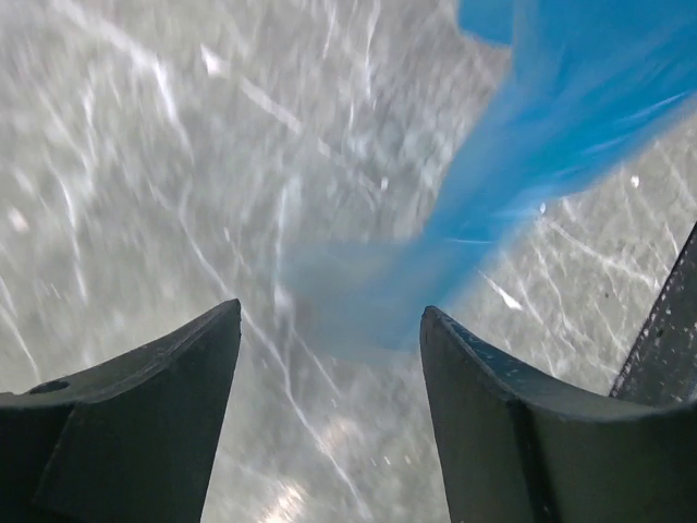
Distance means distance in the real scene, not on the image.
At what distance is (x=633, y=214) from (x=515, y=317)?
15.9cm

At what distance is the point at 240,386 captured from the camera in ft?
0.96

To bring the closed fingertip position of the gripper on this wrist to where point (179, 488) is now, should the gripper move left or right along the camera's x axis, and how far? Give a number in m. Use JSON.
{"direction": "left", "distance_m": 0.033}

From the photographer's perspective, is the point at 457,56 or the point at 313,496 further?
the point at 457,56

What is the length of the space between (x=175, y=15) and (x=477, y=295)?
323mm

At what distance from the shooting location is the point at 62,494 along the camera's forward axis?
0.202 ft

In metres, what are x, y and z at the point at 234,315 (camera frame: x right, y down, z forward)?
(-0.039, 0.018, 0.147)

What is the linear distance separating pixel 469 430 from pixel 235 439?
0.23 metres

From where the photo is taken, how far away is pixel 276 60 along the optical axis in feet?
1.11

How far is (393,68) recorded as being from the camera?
359 mm

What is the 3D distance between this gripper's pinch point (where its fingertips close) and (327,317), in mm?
166

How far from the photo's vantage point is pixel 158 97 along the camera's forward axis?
31.4cm

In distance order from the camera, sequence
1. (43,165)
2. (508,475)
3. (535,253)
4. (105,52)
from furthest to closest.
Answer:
(535,253) → (105,52) → (43,165) → (508,475)

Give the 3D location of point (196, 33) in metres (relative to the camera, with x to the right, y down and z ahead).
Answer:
(-0.117, -0.180, 0.328)

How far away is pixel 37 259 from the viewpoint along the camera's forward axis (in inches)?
11.03

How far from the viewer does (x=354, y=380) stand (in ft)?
1.02

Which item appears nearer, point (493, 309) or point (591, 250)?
point (493, 309)

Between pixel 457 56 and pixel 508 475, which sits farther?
pixel 457 56

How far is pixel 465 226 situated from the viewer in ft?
1.14

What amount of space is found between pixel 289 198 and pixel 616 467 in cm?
29.4

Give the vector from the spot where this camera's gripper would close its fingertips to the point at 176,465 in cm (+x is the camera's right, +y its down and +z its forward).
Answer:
(-3.3, 2.8, -5.3)

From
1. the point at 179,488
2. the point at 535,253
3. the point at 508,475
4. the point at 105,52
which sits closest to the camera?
the point at 508,475

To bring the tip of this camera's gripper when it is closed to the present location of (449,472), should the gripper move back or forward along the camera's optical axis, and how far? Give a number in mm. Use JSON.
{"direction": "back", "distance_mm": 37}

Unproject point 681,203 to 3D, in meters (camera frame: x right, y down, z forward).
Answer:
(0.317, -0.058, 0.400)

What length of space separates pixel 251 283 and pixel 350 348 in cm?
8.6

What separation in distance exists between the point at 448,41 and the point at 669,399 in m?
0.36

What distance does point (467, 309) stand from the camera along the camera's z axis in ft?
1.11
